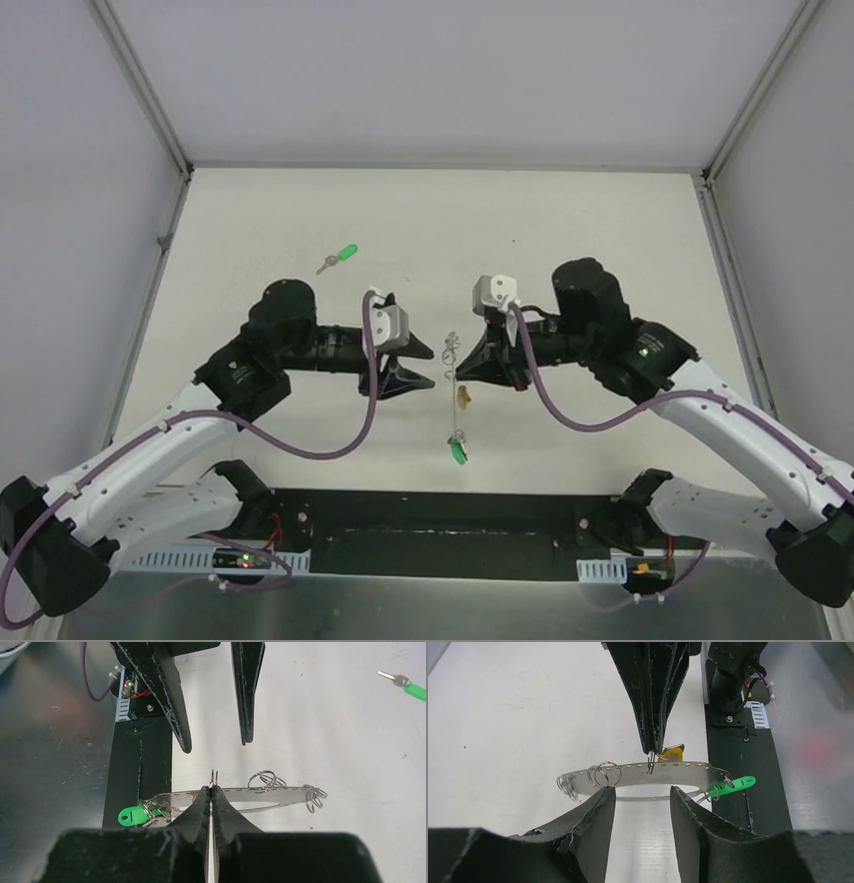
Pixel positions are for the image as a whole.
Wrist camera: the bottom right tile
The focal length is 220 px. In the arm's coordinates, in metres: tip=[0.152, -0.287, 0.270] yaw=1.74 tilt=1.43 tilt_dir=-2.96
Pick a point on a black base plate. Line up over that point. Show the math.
Black base plate: pixel (739, 757)
Spot straight below the gripper: (651, 852)
Offset right in the image ≈ 0.171 m
Offset up in the image ≈ 0.166 m
Image right, in the arm's axes = (cos(yaw), sin(yaw)) = (cos(1.74), sin(1.74)) = (-0.168, 0.986)
Image up, in the arm's axes = (-sin(yaw), cos(yaw)) = (-0.986, -0.168)
Move = offset right × image right + offset up × image up = 0.171 × (-0.168, 0.986) + 0.166 × (-0.986, -0.168) = (-0.192, 0.141) m
New position = tip + move = (0.152, -0.287) + (-0.192, 0.141) = (-0.040, -0.146) m
Distance to move = √((-0.192)² + 0.141²) = 0.238 m
Lined up to begin with (within 0.02 m)? 0.238 ≥ 0.02, so no
